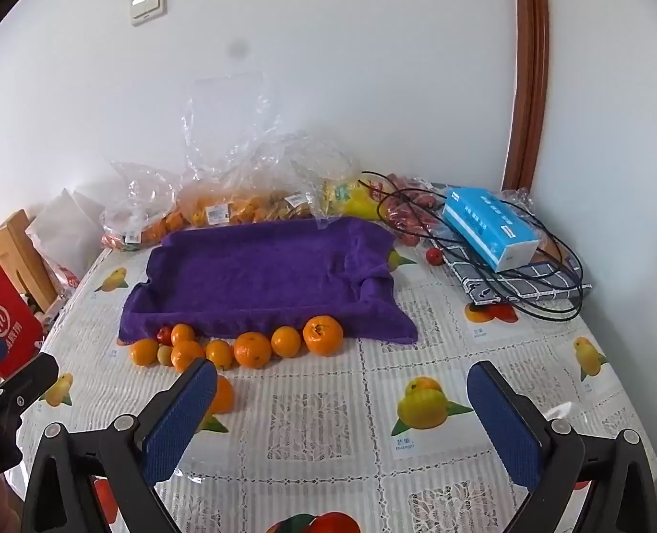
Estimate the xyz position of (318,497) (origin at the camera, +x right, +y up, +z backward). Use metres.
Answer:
(-0.011, -0.196, -0.197)

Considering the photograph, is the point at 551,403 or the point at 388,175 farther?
the point at 388,175

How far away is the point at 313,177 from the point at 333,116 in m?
0.215

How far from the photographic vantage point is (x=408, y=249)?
46.7 centimetres

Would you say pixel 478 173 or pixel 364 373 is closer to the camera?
pixel 364 373

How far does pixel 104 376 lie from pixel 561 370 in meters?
0.586

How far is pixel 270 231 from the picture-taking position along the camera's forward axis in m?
0.493

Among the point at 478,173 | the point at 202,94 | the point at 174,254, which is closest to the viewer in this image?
the point at 202,94

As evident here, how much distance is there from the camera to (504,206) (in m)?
0.430

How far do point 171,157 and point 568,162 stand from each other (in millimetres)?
847

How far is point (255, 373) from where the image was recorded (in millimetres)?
307

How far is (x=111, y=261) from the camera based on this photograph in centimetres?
50.5

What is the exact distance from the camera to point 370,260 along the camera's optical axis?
391mm

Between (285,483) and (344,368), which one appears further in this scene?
(344,368)

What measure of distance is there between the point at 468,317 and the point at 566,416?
183 mm

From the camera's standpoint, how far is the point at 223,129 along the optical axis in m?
0.431

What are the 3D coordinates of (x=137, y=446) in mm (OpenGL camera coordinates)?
(-51, -47, -55)

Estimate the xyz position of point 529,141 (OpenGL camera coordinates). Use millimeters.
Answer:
(445, 287, -510)

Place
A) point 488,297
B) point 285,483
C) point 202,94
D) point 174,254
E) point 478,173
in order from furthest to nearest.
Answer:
1. point 478,173
2. point 174,254
3. point 202,94
4. point 488,297
5. point 285,483

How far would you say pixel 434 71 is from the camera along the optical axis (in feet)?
1.575

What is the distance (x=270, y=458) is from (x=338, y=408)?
0.084 m

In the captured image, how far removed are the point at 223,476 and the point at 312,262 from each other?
0.320 meters

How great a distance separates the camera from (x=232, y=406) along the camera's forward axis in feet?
0.902
